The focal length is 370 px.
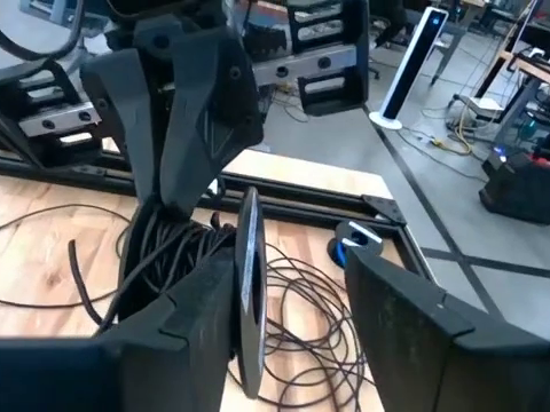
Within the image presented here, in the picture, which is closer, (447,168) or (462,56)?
(447,168)

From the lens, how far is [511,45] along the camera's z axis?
122.19 inches

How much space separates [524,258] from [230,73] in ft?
8.271

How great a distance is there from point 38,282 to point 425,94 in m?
4.545

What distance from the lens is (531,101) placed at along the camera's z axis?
3.040m

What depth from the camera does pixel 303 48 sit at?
176 millimetres

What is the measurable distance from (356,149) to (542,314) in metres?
1.475

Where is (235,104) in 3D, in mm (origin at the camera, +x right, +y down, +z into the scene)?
(-18, -47, 168)

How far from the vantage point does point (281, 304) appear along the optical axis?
0.424m

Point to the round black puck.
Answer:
(249, 275)

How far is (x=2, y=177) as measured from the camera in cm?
45.6

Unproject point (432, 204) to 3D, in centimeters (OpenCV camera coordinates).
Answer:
(99.6, -1.2, 238.7)

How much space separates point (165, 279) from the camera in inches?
4.69

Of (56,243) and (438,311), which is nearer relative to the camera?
(438,311)

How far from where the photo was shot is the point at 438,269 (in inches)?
74.21

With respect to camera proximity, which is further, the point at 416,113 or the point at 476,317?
the point at 416,113

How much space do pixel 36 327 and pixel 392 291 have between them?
0.358m

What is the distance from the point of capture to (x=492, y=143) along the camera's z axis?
3303 mm
